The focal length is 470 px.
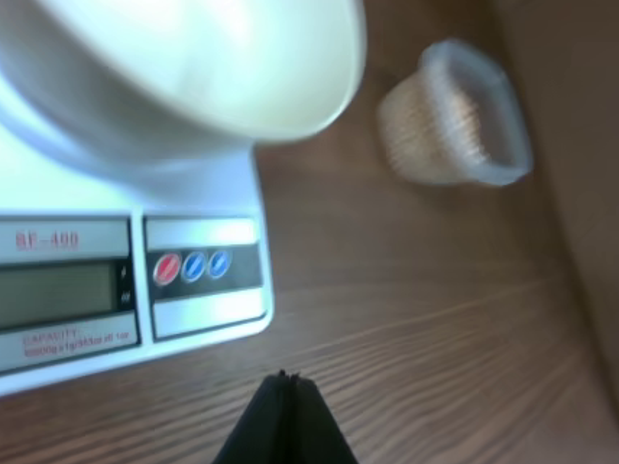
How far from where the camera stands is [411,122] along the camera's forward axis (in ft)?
1.268

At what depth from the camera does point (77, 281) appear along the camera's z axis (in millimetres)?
177

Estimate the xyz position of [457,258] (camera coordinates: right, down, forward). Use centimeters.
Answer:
(14.6, 2.6, 46.7)

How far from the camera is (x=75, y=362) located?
6.78 inches

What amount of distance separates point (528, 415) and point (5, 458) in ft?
1.593

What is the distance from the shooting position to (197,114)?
0.132 meters

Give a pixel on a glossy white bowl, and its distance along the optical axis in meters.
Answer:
(164, 46), 0.217 meters

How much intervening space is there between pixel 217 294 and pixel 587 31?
82.0 centimetres

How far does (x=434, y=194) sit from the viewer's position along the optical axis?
0.467 m

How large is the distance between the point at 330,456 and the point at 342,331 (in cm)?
25.3

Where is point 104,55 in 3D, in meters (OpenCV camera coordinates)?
(-0.051, -0.044, 0.115)

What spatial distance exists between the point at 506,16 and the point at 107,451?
0.932 meters

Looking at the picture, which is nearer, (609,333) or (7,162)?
(7,162)

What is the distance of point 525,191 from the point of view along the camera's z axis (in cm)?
68.8

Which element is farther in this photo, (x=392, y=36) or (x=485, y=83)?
(x=392, y=36)

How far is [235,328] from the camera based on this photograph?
23.1 centimetres

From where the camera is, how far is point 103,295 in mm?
184

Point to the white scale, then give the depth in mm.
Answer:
(91, 286), 181 mm

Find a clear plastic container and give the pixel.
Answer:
[454, 114]

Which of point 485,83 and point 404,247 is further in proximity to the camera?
point 485,83
